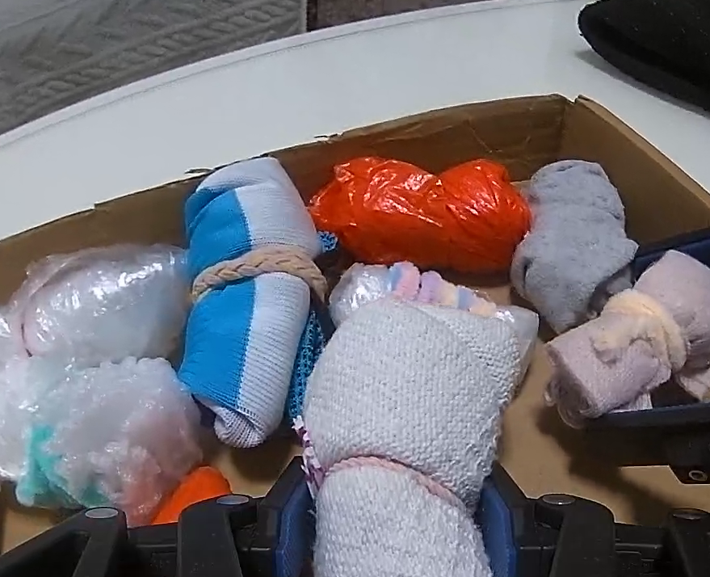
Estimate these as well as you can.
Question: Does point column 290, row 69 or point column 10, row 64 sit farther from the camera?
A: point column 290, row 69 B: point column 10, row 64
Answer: B

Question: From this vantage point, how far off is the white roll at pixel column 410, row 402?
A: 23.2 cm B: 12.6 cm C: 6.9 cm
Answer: B

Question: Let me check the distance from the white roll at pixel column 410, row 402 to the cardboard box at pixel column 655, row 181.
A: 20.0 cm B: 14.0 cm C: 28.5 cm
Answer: B

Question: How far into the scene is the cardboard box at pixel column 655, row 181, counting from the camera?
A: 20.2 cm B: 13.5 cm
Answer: A

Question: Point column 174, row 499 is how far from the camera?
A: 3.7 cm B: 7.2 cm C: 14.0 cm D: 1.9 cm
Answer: C

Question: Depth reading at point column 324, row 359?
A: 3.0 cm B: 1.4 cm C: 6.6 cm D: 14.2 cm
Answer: D

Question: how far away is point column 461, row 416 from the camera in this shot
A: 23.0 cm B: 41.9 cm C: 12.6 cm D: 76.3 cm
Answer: C

